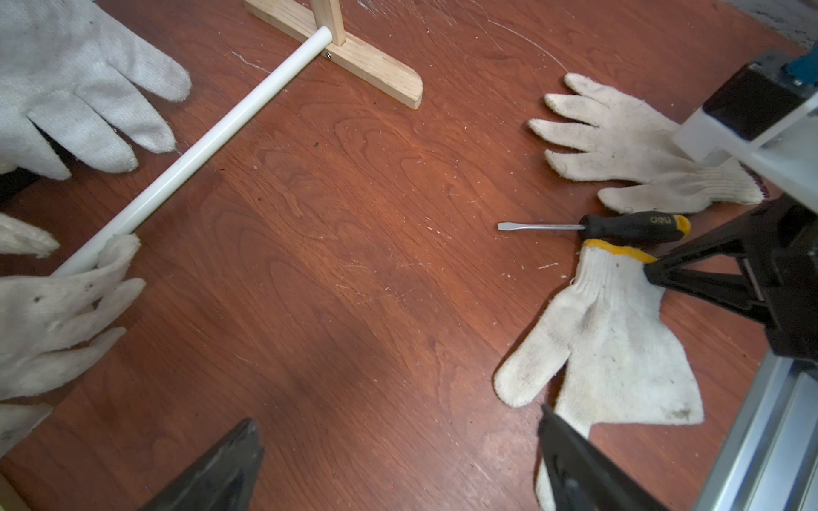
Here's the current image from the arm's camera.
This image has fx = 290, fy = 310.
the black-handled screwdriver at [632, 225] side relative to gripper (left/right)	right
the black-handled screwdriver ahead of fingertips along the tool axis (centimetres)	17
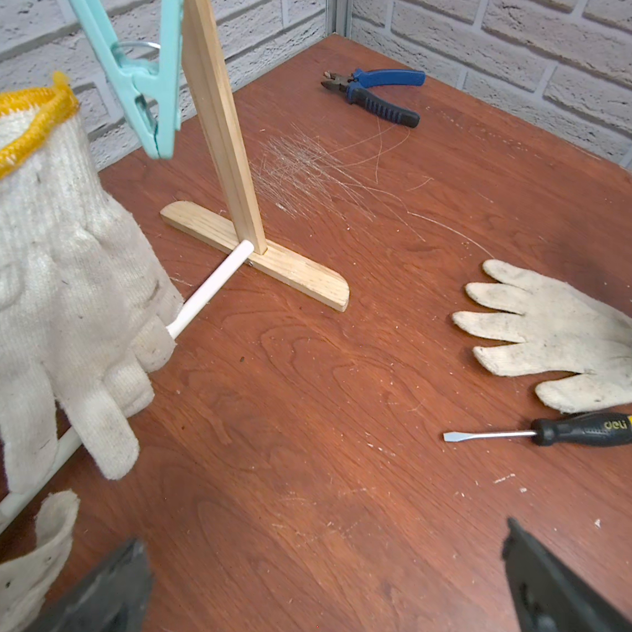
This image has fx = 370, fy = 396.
the free teal plastic peg at [135, 79] side relative to gripper (left/right)	left
the free teal plastic peg at [135, 79] ahead of fingertips along the tool axis (centimetres)	13
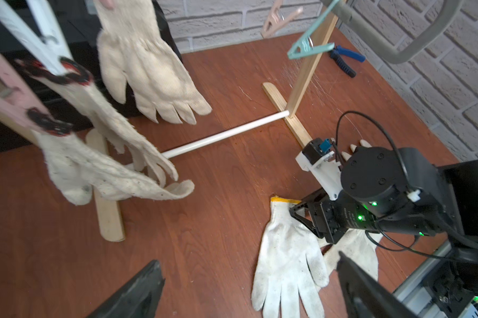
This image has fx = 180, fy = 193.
the hanging gloves at [82, 169] side relative to gripper (left/right)	left
the hanging gloves at [82, 169] ahead of fingertips along the tool axis (centimetres)	11
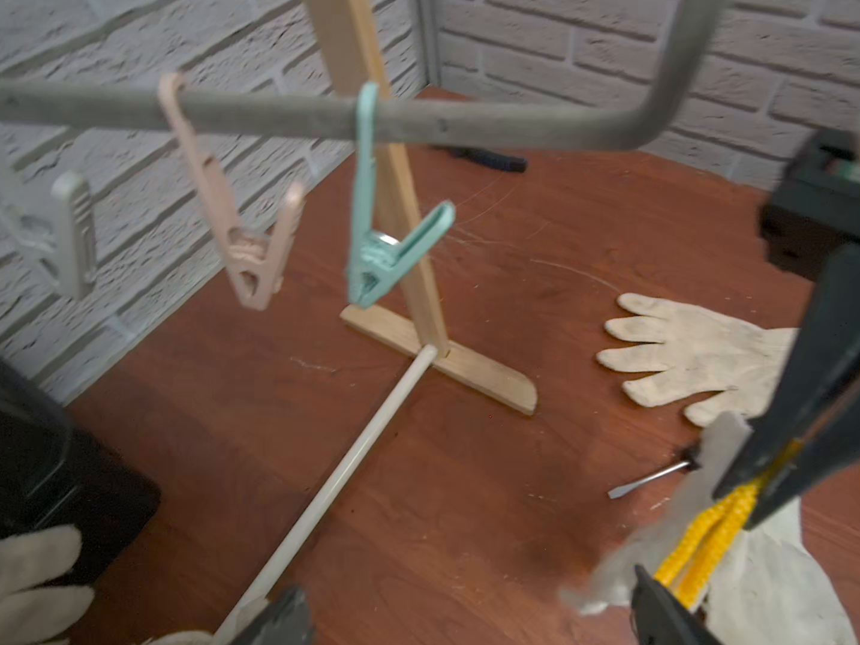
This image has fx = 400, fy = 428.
the white floor bar at [345, 468] side relative to gripper (left/right)	left
the white floor bar at [345, 468] ahead of fingertips along the tool axis (centimetres)	21
